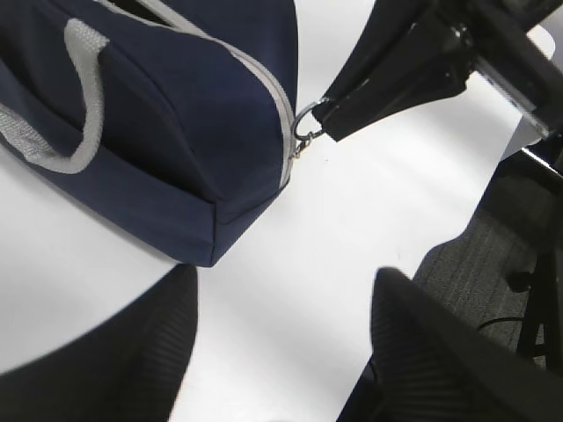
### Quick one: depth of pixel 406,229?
45 cm

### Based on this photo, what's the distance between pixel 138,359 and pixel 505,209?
138 cm

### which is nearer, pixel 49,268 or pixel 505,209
pixel 49,268

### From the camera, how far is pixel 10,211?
37 cm

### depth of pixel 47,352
7 cm

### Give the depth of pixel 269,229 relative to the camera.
41 cm

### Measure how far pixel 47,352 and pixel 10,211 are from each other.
35 cm

